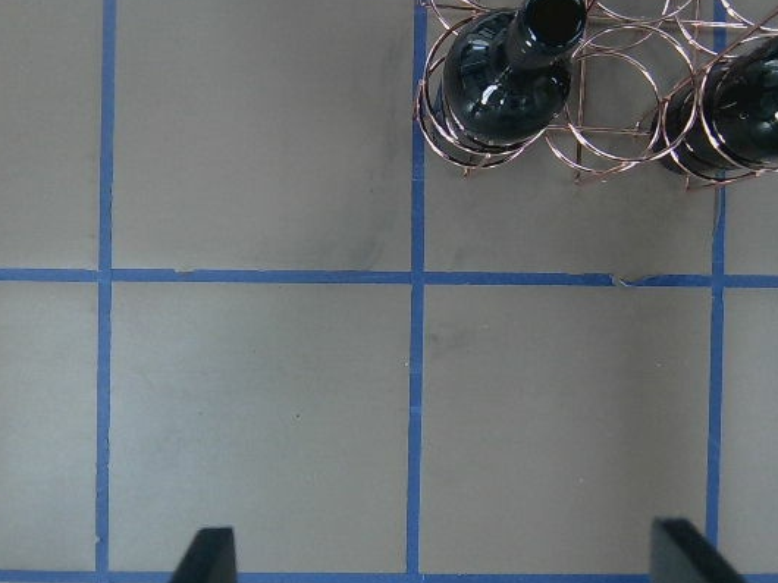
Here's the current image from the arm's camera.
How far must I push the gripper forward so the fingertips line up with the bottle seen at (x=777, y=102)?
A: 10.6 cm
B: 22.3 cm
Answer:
B
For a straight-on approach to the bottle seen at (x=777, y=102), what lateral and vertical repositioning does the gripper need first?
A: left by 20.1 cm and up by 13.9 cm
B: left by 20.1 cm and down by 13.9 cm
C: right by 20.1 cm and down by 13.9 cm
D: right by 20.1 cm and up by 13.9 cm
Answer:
D
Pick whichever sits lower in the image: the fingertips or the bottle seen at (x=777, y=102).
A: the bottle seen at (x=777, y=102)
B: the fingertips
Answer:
B
